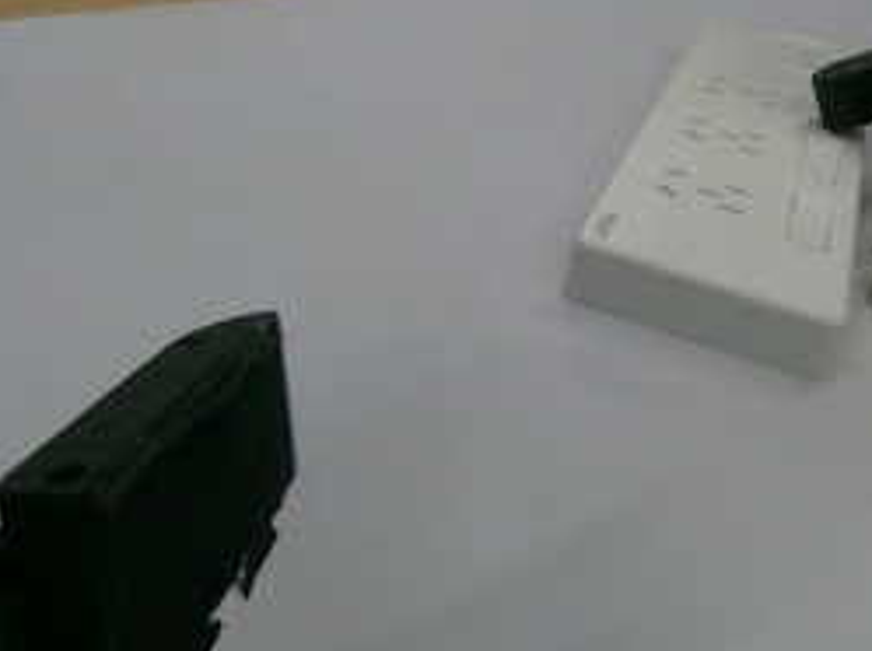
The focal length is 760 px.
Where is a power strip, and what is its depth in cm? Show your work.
Pixel: (716, 239)
Opposite edges: (624, 161), (855, 219)
Span in the image = √((855 - 624)² + (219 - 161)²) = 238 px
Actual span ≈ 8.3 cm
Depth = focal length × actual span / span in the image = 760 × 8.3 / 238 = 26.5 cm
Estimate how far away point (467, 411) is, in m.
0.214
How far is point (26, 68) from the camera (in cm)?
32.5
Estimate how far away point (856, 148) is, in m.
0.303
